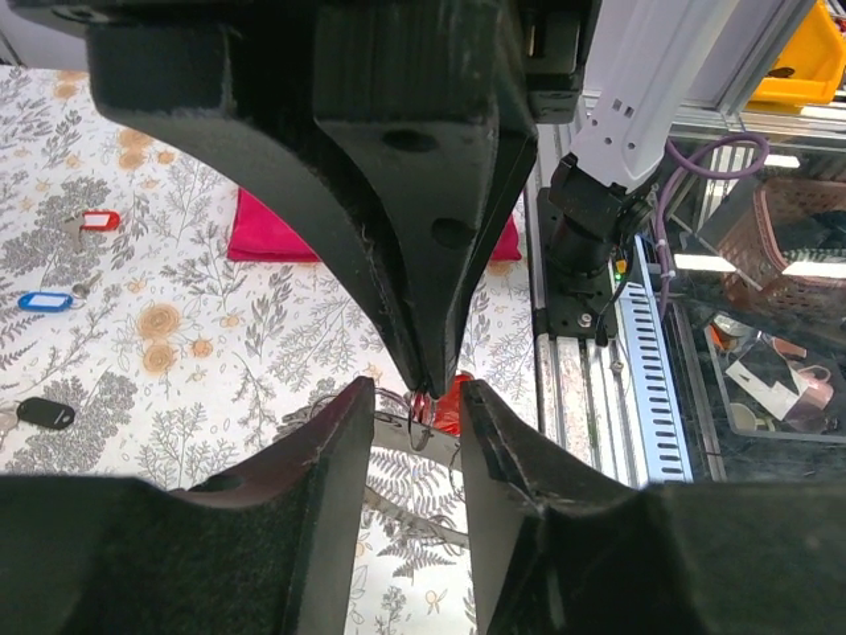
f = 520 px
Left or right of the gripper: the black-rimmed key tag? For the black-rimmed key tag, it's left.
How far past the fingertips, in the pointing direction, is the black-rimmed key tag? Measure in cm. About 14.3 cm along the axis.
